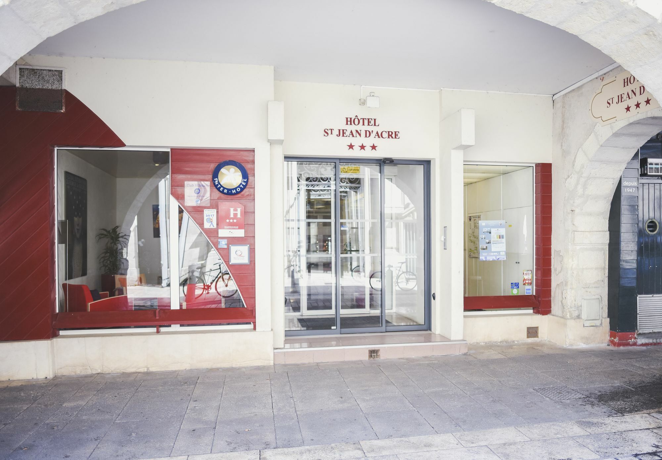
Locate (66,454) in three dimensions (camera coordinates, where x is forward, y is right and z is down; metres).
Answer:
(3.32, -1.91, 1.62)

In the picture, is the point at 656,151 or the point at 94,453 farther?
the point at 656,151

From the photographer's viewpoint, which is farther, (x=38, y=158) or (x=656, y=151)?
(x=656, y=151)

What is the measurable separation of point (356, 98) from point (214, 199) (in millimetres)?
2317

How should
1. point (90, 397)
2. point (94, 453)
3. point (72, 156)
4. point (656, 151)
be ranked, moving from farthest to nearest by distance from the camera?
point (656, 151) > point (72, 156) > point (90, 397) > point (94, 453)

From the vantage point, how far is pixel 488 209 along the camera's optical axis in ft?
22.4

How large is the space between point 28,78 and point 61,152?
0.84m

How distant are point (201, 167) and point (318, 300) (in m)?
2.46

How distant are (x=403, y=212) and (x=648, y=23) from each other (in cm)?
389

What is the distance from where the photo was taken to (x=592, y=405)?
13.7 ft

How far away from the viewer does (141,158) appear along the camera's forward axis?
18.0 ft

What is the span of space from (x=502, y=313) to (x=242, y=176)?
412 centimetres

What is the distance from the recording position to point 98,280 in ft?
17.9

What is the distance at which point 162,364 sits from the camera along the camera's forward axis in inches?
209

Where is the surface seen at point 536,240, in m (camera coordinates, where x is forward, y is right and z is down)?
(6.72, 3.00, 0.15)

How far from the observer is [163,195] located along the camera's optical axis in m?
5.55

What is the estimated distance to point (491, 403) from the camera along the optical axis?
4238 millimetres

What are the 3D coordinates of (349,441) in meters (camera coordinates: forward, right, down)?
(3.49, 0.14, 1.60)

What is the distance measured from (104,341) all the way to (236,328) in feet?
4.82

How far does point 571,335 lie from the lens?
6262mm

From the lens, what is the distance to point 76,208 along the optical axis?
5.41 metres

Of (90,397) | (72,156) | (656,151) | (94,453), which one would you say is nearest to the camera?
(94,453)

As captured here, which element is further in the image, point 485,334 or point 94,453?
point 485,334
